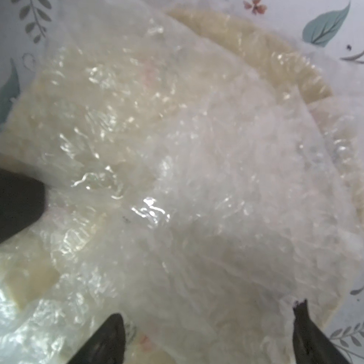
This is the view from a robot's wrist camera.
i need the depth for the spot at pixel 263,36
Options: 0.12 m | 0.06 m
0.12 m
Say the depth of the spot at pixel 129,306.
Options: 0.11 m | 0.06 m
0.11 m
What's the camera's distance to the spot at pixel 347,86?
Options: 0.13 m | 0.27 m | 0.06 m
0.13 m
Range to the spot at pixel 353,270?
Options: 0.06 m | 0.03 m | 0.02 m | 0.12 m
0.12 m
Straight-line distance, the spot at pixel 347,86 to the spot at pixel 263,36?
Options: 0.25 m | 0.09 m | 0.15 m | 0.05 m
0.05 m
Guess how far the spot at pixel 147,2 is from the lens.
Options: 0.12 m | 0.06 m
0.12 m
